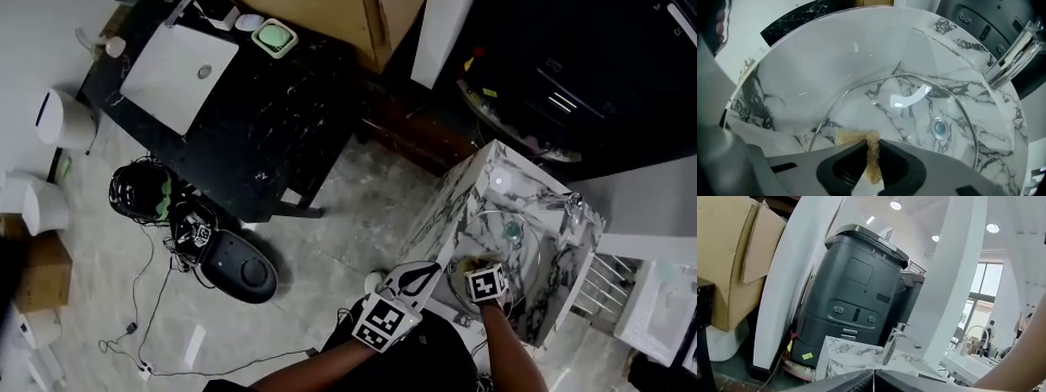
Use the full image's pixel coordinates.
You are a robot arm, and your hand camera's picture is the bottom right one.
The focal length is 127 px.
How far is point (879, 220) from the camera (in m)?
4.475
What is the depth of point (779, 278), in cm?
50.3
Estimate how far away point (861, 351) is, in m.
0.461
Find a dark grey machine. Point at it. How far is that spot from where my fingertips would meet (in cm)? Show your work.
Where the fingertips would meet: pixel (881, 366), depth ≈ 11.0 cm
Dark grey machine: pixel (857, 296), depth ≈ 75.0 cm
Ahead = object depth − fingertip depth = 75.0 − 11.0 = 64.0 cm
Right of the fingertips ≈ -9.9 cm
Down from the fingertips ≈ -11.5 cm
Distance = √(ahead² + right² + down²) = √(64.0² + (-9.9)² + (-11.5)²) = 65.8 cm
